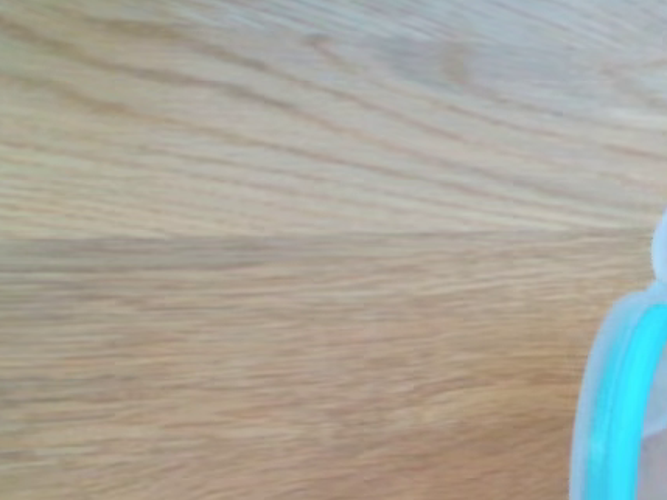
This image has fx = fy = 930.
In this photo, does point (310, 465) lie less than 20 inches from the point the shot was taken from?

yep

the depth at point (619, 233)? (in inches) Reply in plain English.

Looks like 10.2 inches.

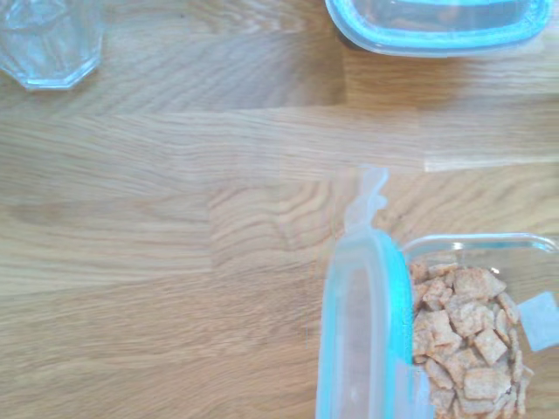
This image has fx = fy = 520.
In this photo, does point (15, 231) lie less than 7 inches from the point the shot was taken from?

nope

the depth at point (47, 353)? (in inches) Reply in plain English.

Looks like 11.8 inches.

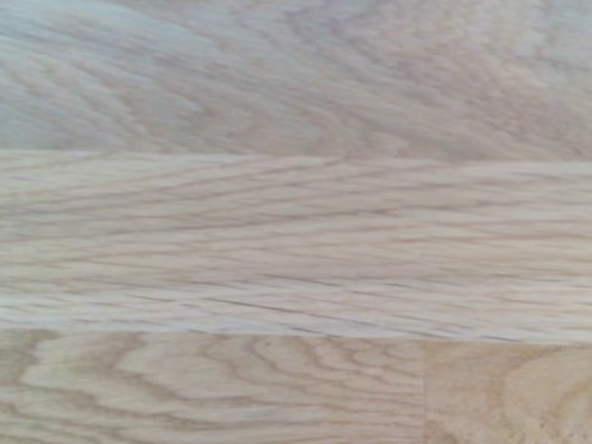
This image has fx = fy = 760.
In this photo, does point (433, 225) lie less than 7 inches from the point the shot was taken from?

nope

the depth at point (475, 170)? (in inches) Reply in plain English.

Looks like 8.4 inches.

